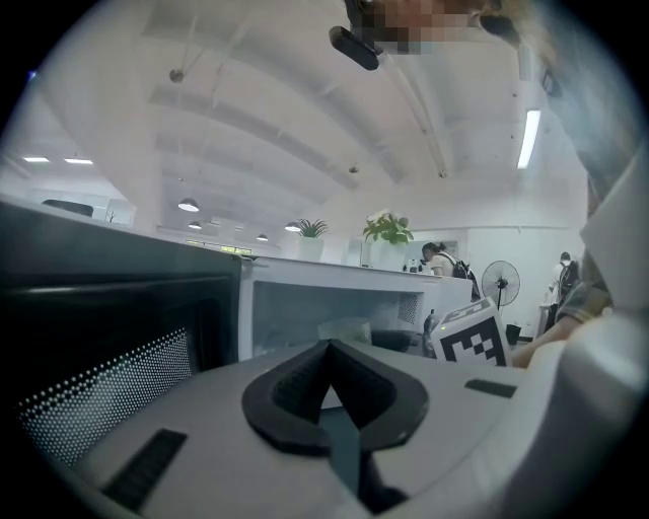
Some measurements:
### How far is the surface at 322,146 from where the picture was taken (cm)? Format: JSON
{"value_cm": 286.6}

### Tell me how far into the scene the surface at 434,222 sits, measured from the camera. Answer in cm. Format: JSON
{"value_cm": 302.6}

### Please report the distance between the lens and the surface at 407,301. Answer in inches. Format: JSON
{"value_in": 11.2}

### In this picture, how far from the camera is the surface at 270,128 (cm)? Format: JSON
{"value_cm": 239.0}

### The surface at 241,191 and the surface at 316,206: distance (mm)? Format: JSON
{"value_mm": 2638}

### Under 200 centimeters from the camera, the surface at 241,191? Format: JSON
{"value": false}

